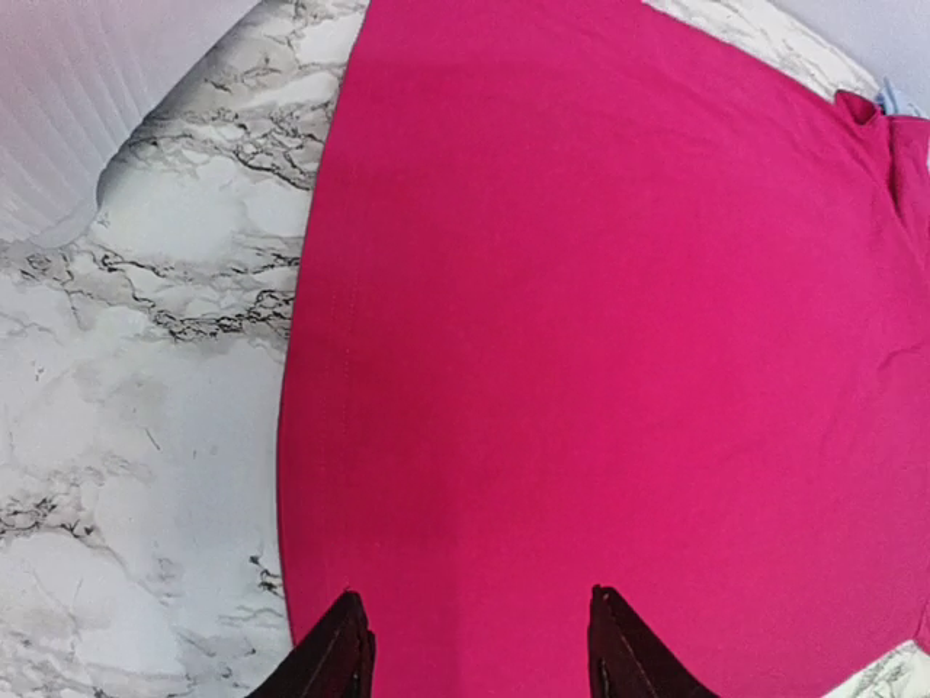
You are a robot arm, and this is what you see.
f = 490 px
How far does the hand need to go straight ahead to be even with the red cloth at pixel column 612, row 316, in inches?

5.2 in

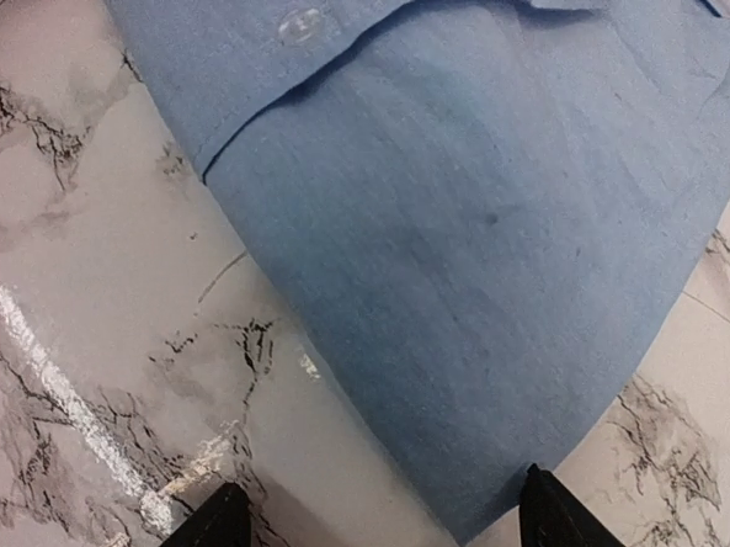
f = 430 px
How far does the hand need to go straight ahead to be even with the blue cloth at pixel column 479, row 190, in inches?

1.4 in

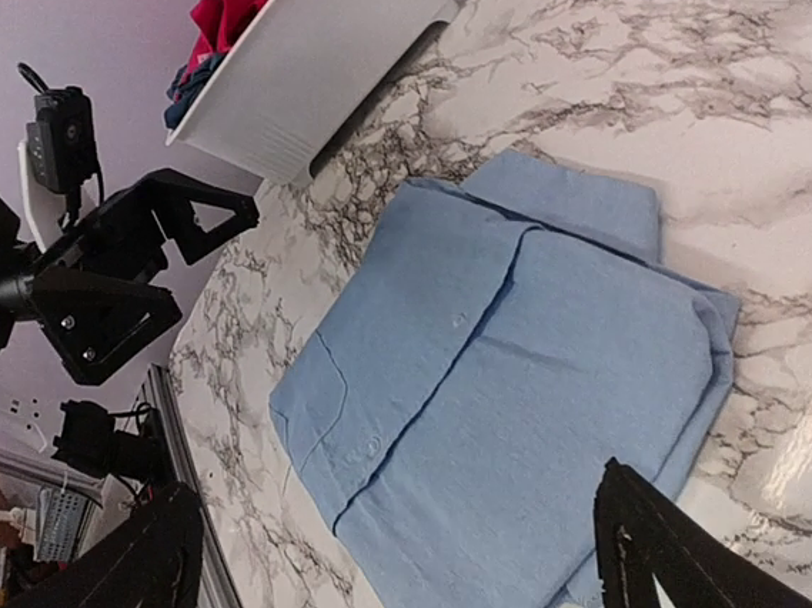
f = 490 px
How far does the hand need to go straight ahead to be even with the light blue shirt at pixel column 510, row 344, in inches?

5.4 in

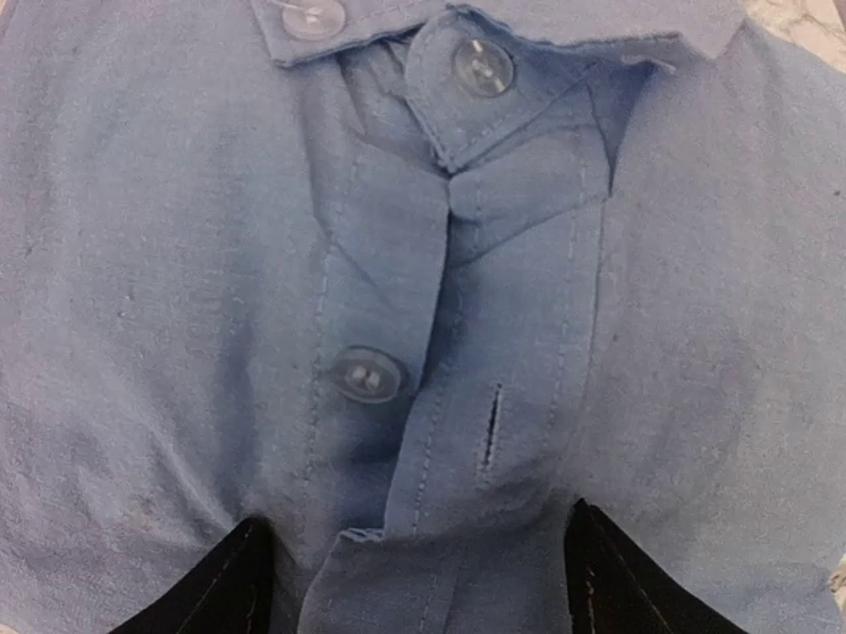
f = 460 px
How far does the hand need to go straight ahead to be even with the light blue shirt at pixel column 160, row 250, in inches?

1.1 in

